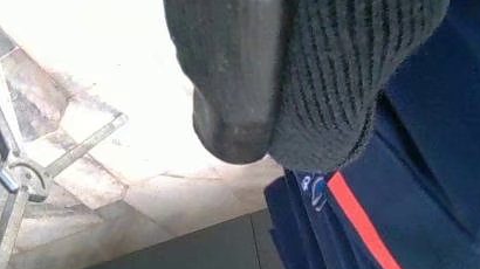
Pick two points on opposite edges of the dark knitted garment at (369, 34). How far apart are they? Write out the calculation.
Physical size ≈ 1.9 cm
Edges: (296, 16), (418, 46)
Size in pixels = √((418 − 296)² + (46 − 16)²) = 126 px
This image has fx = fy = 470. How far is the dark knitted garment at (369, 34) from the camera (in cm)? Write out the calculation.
Distance = focal length × physical size / size in pixels = 470 × 1.9 / 126 = 7.1 cm
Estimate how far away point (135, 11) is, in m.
0.825
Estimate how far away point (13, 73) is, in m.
0.885
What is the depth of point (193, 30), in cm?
7.5
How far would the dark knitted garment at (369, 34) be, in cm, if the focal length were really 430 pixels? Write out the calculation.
Distance = focal length × physical size / size in pixels = 430 × 1.9 / 126 = 6.5 cm
